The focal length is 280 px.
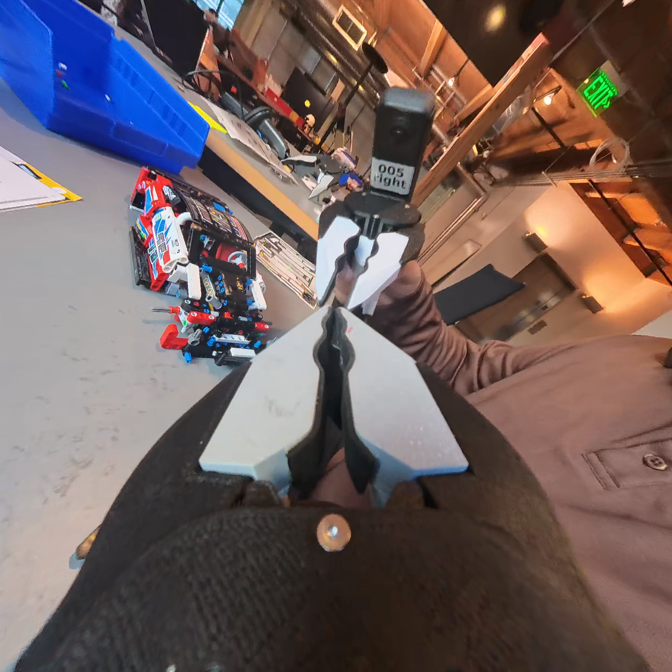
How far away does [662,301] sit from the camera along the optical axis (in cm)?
392.9

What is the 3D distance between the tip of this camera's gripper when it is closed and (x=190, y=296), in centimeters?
17.3

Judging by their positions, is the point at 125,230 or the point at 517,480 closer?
the point at 517,480

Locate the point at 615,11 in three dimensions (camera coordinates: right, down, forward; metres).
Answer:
(2.440, -2.837, 2.462)

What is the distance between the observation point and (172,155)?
1.515 feet

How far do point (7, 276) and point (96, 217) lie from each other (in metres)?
0.132

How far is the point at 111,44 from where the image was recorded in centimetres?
51.5

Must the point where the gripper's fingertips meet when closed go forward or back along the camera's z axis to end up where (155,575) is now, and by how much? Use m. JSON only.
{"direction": "back", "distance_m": 0.108}

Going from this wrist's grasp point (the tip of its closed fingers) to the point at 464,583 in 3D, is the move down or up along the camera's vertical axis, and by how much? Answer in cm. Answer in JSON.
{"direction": "down", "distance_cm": 5.4}

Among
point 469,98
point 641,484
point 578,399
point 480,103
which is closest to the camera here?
point 641,484

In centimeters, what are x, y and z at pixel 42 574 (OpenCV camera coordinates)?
(-12.9, 10.5, 12.3)

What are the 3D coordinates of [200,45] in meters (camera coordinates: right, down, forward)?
(-1.060, -2.269, 2.204)

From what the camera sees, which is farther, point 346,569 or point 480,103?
point 480,103

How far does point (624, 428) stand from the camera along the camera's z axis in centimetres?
23.6

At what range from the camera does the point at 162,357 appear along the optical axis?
0.777ft

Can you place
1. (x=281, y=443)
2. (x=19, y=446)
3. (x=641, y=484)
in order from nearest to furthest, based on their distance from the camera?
(x=281, y=443), (x=19, y=446), (x=641, y=484)

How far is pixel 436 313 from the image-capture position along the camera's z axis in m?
0.395

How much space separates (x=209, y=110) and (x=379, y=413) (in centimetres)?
86.7

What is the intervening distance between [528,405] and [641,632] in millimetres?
182

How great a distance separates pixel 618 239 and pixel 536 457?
19.967 feet

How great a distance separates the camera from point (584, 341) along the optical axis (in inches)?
14.07

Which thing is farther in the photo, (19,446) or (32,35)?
(32,35)

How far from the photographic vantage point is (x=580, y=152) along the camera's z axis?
391.0cm

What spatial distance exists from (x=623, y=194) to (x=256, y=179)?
528.0cm

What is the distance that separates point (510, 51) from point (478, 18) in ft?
1.547

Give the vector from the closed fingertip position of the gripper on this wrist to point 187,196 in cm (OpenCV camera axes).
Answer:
(-16.6, -14.1, 16.3)

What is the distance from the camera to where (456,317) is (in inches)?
40.13
